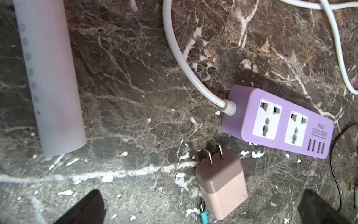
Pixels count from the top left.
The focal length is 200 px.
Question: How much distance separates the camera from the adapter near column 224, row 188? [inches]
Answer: Approx. 7.4 in

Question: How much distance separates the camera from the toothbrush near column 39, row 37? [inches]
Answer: Approx. 4.7 in

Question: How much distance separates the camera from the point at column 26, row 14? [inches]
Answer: Approx. 4.5 in

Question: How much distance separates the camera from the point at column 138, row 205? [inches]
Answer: Approx. 7.3 in

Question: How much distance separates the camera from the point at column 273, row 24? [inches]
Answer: Approx. 8.5 in

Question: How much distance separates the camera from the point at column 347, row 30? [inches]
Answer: Approx. 11.1 in

